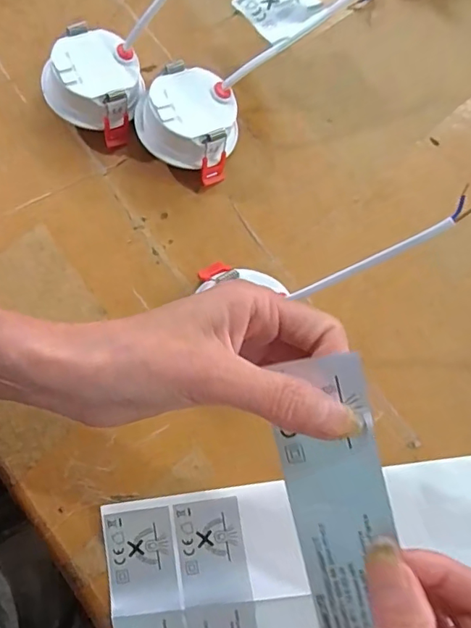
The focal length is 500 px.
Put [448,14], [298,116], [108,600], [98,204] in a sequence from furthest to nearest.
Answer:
[448,14] > [298,116] > [98,204] > [108,600]

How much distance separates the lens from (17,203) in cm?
33.8

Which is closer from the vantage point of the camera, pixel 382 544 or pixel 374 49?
pixel 382 544

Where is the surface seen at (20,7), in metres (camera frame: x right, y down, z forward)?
(-0.169, -0.235, 0.378)

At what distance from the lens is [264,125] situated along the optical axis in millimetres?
375

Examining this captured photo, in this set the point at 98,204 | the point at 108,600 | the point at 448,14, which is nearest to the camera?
the point at 108,600

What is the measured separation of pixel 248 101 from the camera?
375 mm

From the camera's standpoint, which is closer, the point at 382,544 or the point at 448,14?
the point at 382,544

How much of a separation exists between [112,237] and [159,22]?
0.562 ft

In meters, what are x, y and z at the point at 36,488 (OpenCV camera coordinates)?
(-0.125, 0.110, 0.287)

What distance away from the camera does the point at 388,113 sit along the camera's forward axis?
1.285 feet

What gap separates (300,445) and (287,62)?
0.976 feet

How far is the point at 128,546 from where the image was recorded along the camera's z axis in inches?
11.27

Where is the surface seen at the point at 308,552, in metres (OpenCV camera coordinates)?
(0.029, 0.101, 0.211)

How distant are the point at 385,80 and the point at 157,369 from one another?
31.5 cm

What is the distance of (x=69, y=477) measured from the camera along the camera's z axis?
29.2 centimetres

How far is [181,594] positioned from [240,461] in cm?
8.5

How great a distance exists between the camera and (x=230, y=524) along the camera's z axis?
0.980 feet

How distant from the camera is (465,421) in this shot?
13.45 inches

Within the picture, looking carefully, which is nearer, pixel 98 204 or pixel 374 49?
pixel 98 204

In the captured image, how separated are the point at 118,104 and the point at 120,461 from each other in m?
0.240

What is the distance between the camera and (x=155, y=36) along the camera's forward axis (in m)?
0.378

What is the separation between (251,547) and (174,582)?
0.050 meters
